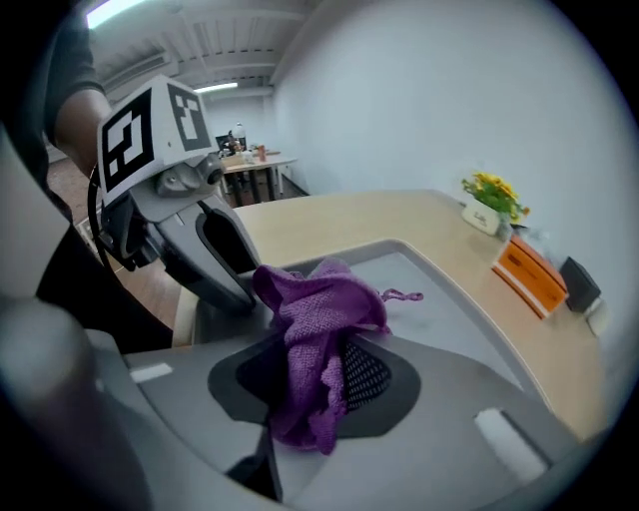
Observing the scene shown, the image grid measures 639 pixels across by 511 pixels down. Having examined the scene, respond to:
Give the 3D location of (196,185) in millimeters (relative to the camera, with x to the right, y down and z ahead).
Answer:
(-101, -56, 97)

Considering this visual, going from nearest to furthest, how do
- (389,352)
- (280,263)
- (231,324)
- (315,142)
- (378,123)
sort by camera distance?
(389,352) → (231,324) → (280,263) → (378,123) → (315,142)

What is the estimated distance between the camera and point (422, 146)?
2.035ft

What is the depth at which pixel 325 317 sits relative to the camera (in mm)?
85

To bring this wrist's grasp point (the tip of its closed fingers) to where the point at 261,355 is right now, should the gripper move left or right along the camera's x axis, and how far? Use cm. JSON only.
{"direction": "left", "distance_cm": 2.2}

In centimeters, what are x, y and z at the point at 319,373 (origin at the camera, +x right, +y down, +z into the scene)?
(0.1, 7.8, 8.2)

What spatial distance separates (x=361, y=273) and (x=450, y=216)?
17.31 inches

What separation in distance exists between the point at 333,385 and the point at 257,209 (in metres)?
0.374

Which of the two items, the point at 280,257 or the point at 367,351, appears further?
the point at 280,257

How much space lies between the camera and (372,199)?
1.397ft

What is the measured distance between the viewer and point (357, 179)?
1.210m

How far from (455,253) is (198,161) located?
400mm

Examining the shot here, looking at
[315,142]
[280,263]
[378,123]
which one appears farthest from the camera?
[315,142]

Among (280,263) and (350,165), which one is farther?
(350,165)

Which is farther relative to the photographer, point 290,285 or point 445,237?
point 445,237

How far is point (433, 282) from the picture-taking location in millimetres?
161

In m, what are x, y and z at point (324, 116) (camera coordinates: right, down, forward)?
(0.070, -1.510, 1.318)

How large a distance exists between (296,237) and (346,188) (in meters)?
1.327

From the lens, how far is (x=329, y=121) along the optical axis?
1.282m

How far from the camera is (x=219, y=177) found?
0.119m

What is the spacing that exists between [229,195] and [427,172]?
11.407 ft

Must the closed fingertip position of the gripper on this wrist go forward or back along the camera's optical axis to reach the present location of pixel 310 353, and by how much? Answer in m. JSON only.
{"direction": "back", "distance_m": 0.025}

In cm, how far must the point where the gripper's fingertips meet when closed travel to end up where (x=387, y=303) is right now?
8.7

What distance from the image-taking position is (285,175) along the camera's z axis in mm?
3383

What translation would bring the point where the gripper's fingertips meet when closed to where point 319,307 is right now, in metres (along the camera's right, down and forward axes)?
(0.007, -0.020, -0.020)

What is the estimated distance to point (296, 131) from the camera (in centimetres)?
212.8

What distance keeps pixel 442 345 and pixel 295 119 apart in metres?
3.084
